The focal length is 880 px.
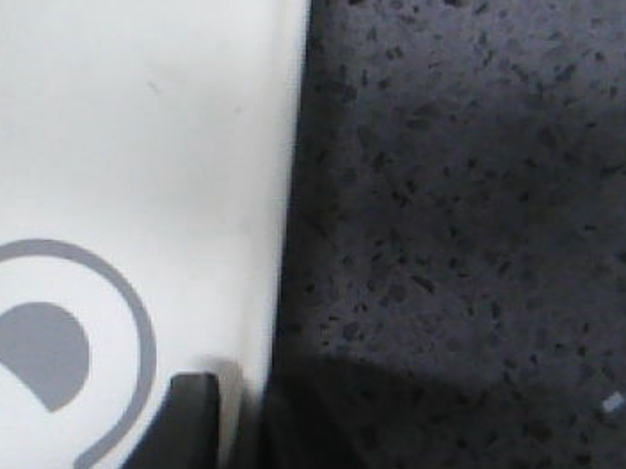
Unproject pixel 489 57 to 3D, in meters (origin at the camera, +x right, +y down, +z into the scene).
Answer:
(0.028, -0.028, 0.144)

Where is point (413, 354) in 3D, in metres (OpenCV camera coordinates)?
(0.015, 0.018, 0.136)

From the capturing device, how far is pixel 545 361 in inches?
5.37

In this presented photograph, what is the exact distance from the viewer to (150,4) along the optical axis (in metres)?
0.139

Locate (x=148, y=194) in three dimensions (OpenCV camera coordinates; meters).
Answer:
(-0.026, -0.006, 0.137)

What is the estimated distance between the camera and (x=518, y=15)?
145 millimetres

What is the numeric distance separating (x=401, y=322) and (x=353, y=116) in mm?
33

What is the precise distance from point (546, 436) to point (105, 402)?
0.066 meters

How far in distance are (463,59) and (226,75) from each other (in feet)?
0.125

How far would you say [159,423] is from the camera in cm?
9.8

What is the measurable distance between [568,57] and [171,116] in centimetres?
6.4

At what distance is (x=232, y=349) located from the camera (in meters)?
0.135

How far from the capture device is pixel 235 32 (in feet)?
0.458

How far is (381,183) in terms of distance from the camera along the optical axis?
14.0 centimetres

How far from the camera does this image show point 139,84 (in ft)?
0.453

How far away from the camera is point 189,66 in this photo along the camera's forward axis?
0.139m
